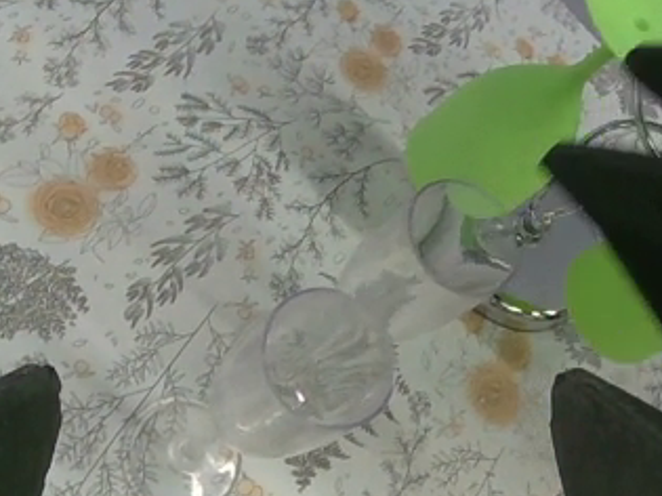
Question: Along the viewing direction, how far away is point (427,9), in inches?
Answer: 27.6 inches

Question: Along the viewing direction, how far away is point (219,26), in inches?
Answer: 23.7 inches

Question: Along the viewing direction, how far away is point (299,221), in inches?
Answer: 22.2 inches

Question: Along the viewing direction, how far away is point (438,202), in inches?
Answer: 13.3 inches

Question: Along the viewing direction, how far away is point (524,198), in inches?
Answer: 19.4 inches

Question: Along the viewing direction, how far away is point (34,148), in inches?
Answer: 19.9 inches

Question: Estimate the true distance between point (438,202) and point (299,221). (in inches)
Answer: 9.3 inches

